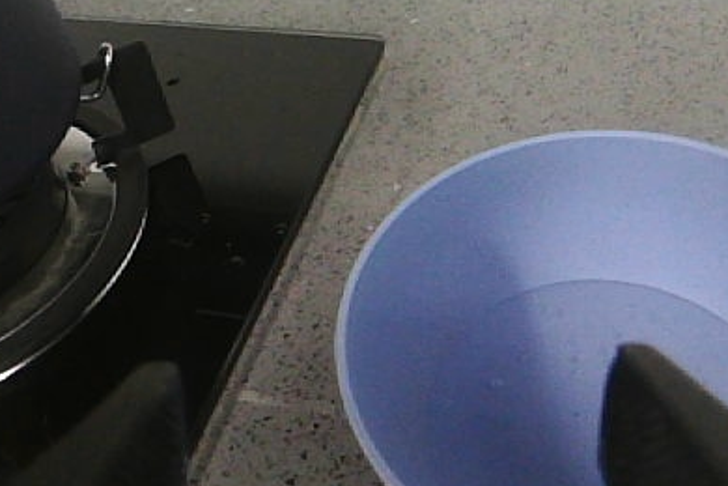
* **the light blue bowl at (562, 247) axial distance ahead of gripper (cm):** 18
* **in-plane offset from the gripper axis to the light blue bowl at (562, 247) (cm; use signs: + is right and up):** 6, -6
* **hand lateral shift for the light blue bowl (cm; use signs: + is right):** 6
